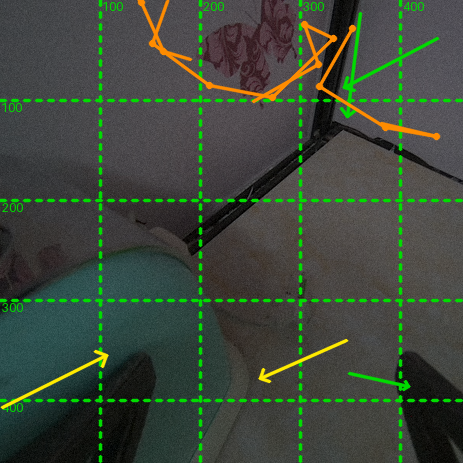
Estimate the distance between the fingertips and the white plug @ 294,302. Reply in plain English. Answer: Approximately 15.7 cm.
